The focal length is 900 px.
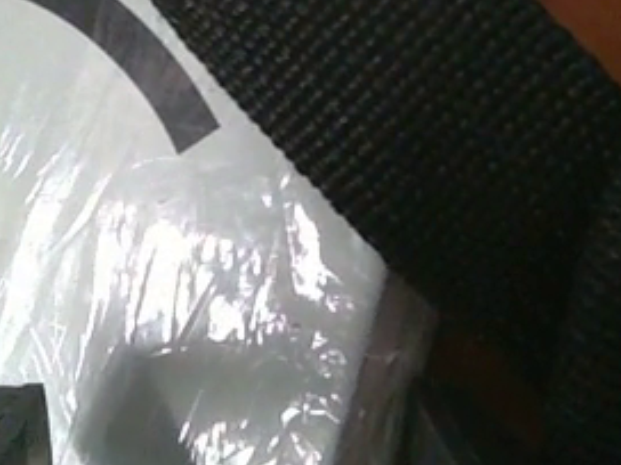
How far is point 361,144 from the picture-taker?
0.078 m

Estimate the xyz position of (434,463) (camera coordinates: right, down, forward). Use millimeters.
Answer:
(10, 19, 80)

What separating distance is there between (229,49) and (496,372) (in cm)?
4.1

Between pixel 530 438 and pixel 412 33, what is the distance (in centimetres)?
4.1

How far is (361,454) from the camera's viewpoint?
0.090 m

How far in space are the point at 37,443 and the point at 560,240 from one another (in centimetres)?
5.1

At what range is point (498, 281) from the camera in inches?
3.12

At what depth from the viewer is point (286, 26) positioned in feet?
0.259

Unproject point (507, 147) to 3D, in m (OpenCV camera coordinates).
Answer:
(0.016, -0.007, 0.077)

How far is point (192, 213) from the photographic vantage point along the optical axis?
8.9cm

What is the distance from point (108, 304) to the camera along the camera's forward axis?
0.313 feet

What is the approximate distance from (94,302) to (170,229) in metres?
0.013

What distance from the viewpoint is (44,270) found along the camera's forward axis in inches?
3.94

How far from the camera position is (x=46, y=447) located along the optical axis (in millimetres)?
87

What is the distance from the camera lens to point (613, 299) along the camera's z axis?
0.073m

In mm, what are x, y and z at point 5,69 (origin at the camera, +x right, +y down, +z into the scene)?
(-36, -19, 101)

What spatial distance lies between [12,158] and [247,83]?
36 mm

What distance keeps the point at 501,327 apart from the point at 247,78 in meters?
0.031
